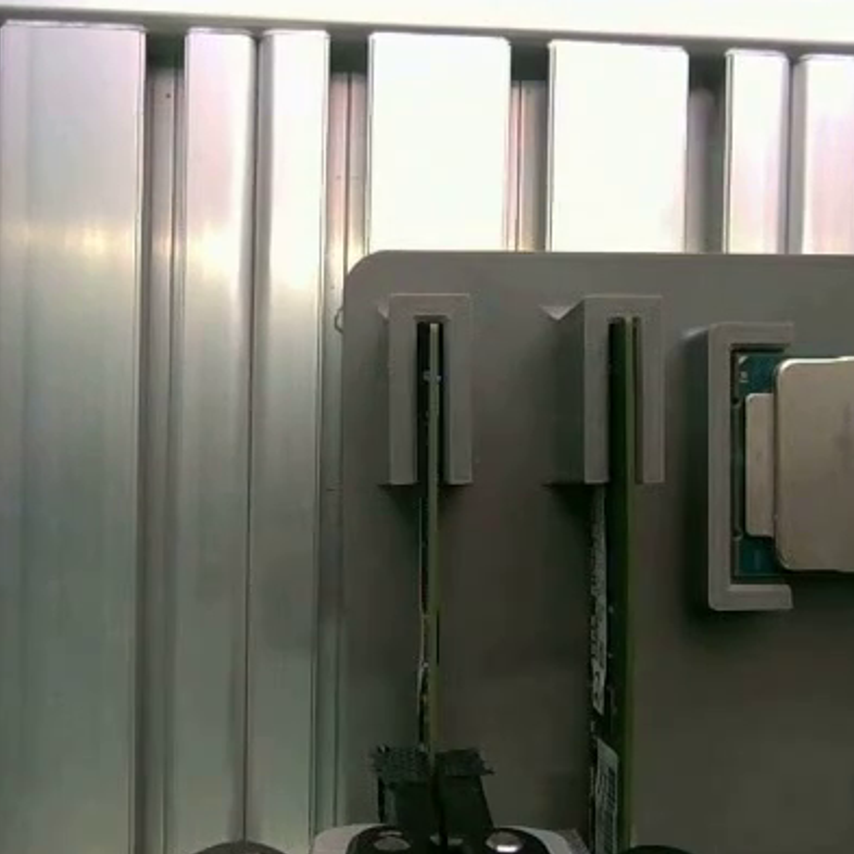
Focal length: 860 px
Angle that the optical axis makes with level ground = 84 deg
